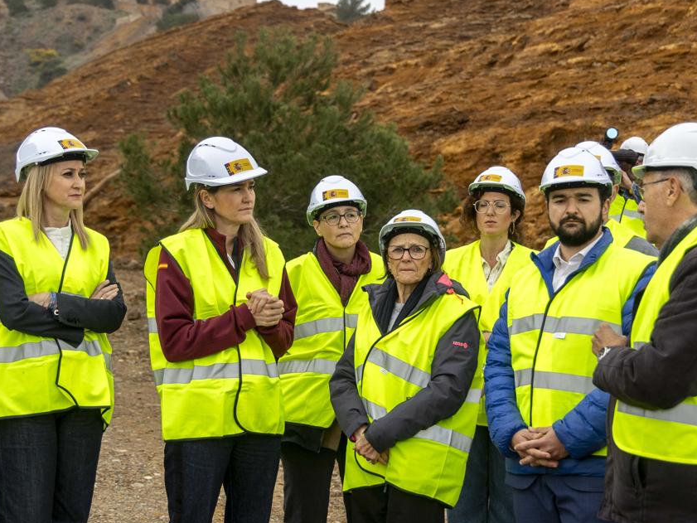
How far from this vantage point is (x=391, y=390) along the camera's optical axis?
437 centimetres

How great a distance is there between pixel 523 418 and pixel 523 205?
1.71m

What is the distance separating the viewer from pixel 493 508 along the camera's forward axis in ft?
16.8

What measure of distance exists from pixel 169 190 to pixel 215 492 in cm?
1000

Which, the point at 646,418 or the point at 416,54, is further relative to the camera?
the point at 416,54

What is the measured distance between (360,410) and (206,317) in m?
0.82

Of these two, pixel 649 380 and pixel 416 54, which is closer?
pixel 649 380

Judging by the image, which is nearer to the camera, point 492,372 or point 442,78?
point 492,372

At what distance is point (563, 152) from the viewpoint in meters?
4.45

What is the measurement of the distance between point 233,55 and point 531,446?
11.2m

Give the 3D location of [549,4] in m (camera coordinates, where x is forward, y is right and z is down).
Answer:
(27.35, 5.50, -7.06)

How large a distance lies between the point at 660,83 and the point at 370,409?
1576 cm

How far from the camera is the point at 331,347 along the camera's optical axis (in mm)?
5139

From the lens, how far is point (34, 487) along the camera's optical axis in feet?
13.6

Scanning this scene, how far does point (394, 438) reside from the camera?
4.23m

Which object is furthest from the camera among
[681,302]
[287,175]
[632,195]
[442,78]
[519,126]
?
[442,78]

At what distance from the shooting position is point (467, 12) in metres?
29.2

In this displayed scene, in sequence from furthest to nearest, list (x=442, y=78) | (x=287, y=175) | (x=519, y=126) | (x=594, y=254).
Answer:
(x=442, y=78), (x=519, y=126), (x=287, y=175), (x=594, y=254)

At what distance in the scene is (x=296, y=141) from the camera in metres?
13.1

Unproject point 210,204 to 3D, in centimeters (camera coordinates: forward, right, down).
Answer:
(459, -65, -27)

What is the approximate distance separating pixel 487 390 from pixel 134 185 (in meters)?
10.2

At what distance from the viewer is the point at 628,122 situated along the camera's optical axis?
1742 centimetres

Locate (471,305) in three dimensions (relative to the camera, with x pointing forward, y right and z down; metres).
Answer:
(4.44, 0.55, 0.20)
